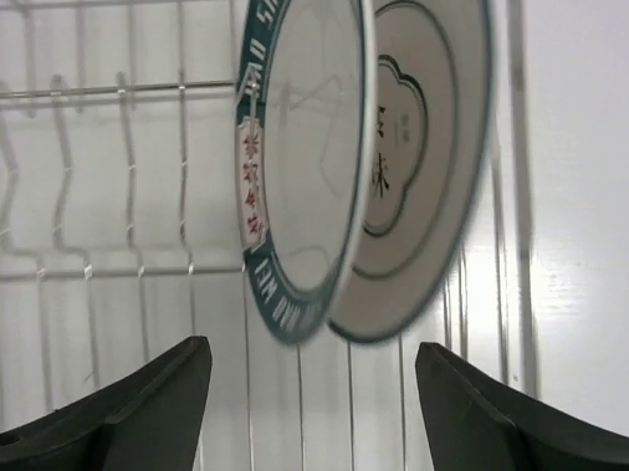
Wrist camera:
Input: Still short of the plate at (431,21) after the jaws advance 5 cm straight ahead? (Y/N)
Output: Y
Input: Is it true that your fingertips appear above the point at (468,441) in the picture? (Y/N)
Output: Y
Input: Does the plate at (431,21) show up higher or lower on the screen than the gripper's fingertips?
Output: higher
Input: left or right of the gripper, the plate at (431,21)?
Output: right
